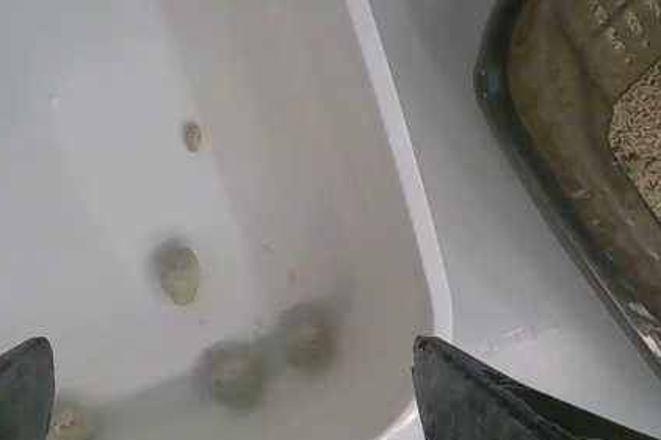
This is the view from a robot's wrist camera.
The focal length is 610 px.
> For alignment with the litter box at <2, 99>, is a rightward move of the end effector required?
No.
> What's the camera depth reading for the litter box at <2, 99>?
0.355 m.
